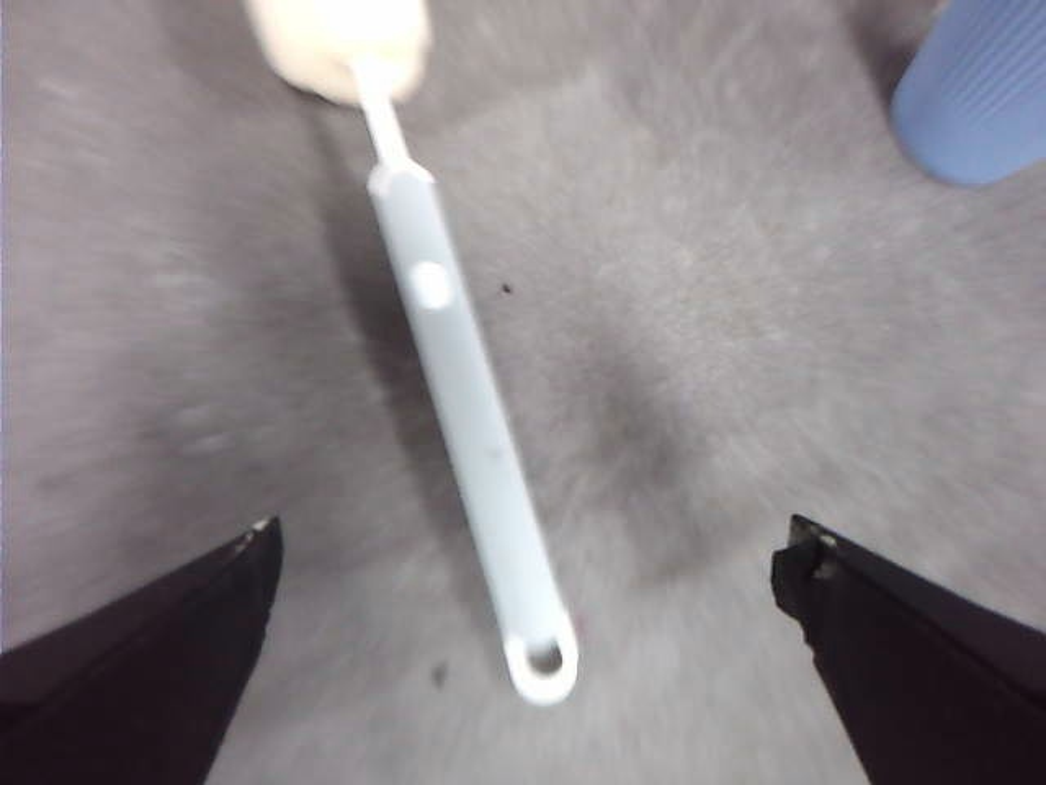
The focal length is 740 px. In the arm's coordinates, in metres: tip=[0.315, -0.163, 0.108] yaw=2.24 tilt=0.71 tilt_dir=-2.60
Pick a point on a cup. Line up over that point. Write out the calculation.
Cup: at (981, 90)
Where the gripper would land: (506, 585)
Error right in the image ≈ 0.153 m
Error up in the image ≈ 0.155 m
Image right, in the arm's axes = (cos(yaw), sin(yaw)) = (cos(2.24), sin(2.24)) = (-0.620, 0.784)
Image up, in the arm's axes = (-sin(yaw), cos(yaw)) = (-0.784, -0.620)
Move = error right × image right + error up × image up = 0.153 × (-0.620, 0.784) + 0.155 × (-0.784, -0.620) = (-0.216, 0.024) m
Goal = tip + move = (0.315, -0.163) + (-0.216, 0.024) = (0.099, -0.139) m
Length of the move = √((-0.216)² + 0.024²) = 0.217 m
Lined up before the move (within 0.02 m)? 0.217 ≥ 0.02, so no
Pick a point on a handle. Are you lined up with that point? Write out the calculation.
Handle: at (466, 411)
Where the gripper would land: (506, 585)
Error right in the image ≈ -0.012 m
Error up in the image ≈ 0.048 m
Image right, in the arm's axes = (cos(yaw), sin(yaw)) = (cos(2.24), sin(2.24)) = (-0.620, 0.784)
Image up, in the arm's axes = (-sin(yaw), cos(yaw)) = (-0.784, -0.620)
Move = error right × image right + error up × image up = -0.012 × (-0.620, 0.784) + 0.048 × (-0.784, -0.620) = (-0.030, -0.039) m
Goal = tip + move = (0.315, -0.163) + (-0.030, -0.039) = (0.285, -0.202) m
Length of the move = √((-0.030)² + (-0.039)²) = 0.049 m
Lined up (within 0.02 m)? 0.049 ≥ 0.02, so no
